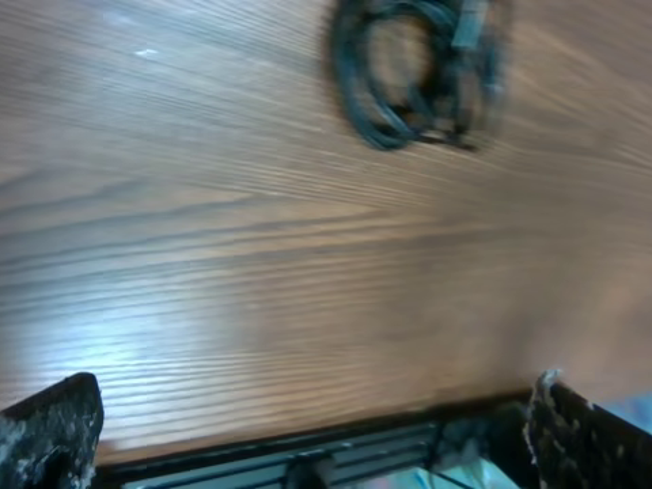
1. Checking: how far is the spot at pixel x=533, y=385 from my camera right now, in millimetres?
552 millimetres
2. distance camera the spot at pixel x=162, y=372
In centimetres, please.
30.0 centimetres
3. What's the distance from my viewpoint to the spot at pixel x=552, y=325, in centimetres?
52.3 centimetres
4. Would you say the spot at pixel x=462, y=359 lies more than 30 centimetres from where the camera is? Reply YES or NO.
YES
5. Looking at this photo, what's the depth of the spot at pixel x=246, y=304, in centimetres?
31.3 centimetres
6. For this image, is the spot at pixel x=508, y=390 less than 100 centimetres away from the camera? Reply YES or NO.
YES
